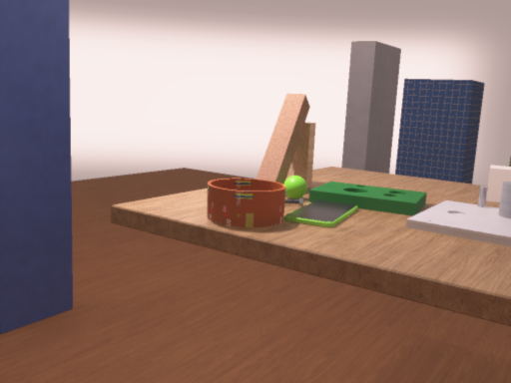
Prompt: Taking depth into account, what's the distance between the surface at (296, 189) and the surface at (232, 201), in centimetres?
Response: Approximately 23.5 cm.

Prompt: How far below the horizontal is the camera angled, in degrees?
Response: Approximately 10 deg.

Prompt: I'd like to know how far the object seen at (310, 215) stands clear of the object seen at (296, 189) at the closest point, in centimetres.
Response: Approximately 3.6 cm.

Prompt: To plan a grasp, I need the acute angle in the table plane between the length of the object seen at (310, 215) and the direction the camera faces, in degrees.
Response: Approximately 24 deg.

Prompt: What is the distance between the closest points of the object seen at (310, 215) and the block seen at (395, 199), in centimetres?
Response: Approximately 0.7 cm.

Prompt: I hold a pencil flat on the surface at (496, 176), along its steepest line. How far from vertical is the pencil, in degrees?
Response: Approximately 0 deg.

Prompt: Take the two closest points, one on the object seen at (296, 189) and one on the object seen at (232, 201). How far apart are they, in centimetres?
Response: Approximately 11.5 cm.

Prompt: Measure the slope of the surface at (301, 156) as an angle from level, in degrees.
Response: Approximately 90 deg.

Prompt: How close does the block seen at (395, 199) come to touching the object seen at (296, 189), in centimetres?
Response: Approximately 1.0 cm.

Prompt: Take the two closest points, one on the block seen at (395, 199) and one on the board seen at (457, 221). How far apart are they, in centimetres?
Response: Approximately 1.6 cm.

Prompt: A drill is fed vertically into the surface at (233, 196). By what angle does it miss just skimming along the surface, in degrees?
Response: Approximately 0 deg.

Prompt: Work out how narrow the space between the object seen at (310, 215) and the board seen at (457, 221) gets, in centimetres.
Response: Approximately 9.2 cm.

